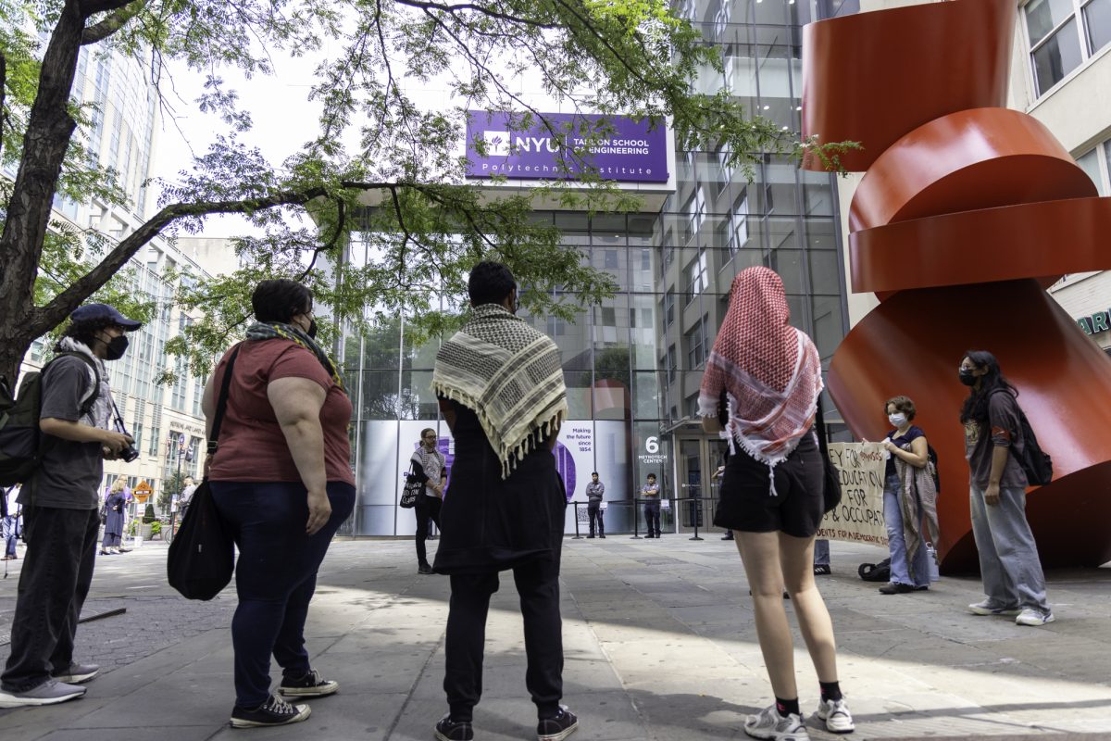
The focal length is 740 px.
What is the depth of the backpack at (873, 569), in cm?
723.4
